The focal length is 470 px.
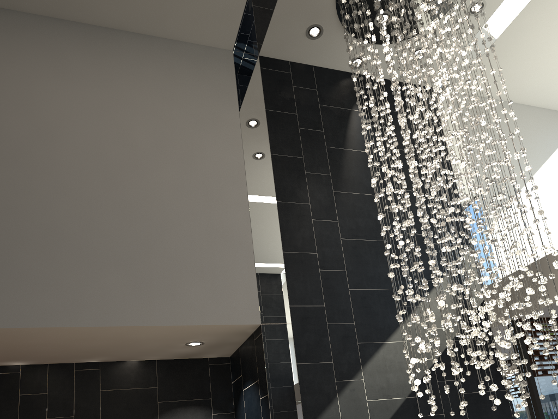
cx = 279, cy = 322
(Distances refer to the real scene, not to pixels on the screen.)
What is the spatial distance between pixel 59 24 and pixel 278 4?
7.03 feet

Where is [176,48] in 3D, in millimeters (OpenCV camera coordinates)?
(-1070, -2869, 4922)

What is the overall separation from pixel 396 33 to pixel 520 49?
2.58 m

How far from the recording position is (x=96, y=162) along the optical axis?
4.26m

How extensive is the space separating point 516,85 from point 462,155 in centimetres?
317

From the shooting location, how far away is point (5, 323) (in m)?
3.62

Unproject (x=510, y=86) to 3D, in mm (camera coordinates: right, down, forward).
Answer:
(3038, -3096, 6171)

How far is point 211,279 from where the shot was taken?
427cm

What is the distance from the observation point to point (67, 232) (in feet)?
13.1

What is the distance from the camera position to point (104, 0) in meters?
4.46

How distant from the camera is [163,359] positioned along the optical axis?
205 inches

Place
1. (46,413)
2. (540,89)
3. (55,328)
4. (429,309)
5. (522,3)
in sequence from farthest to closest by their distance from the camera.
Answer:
1. (540,89)
2. (522,3)
3. (46,413)
4. (429,309)
5. (55,328)

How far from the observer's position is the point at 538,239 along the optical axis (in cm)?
581

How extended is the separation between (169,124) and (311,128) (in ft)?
5.08

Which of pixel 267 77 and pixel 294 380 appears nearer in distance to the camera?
pixel 294 380

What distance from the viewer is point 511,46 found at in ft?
18.1

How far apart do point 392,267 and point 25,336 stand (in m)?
3.17

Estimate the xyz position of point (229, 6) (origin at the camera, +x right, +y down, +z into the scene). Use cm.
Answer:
(-49, -313, 465)

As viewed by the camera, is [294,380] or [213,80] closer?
[294,380]

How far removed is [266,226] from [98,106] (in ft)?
6.32

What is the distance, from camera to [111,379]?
16.3ft

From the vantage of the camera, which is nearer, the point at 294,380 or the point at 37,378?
the point at 294,380

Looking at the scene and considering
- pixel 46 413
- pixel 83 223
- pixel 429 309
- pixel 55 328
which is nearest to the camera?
pixel 55 328
